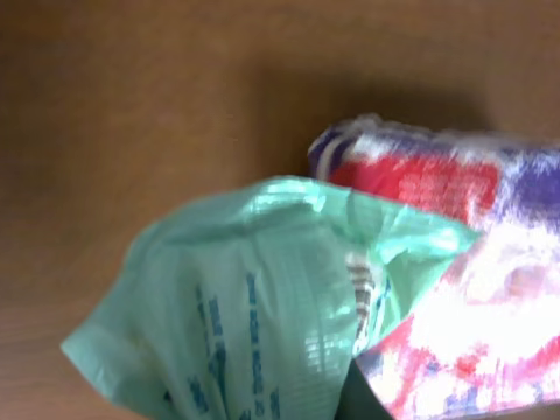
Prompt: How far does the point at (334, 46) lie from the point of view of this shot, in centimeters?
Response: approx. 18.6 cm

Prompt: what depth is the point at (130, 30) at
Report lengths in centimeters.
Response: approx. 15.9 cm

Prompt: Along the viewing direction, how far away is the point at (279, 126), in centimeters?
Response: approx. 18.3 cm

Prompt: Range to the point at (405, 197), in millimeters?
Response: approx. 144 mm

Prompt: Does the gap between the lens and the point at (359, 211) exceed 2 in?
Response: yep

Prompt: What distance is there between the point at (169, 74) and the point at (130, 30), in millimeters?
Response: approx. 23 mm

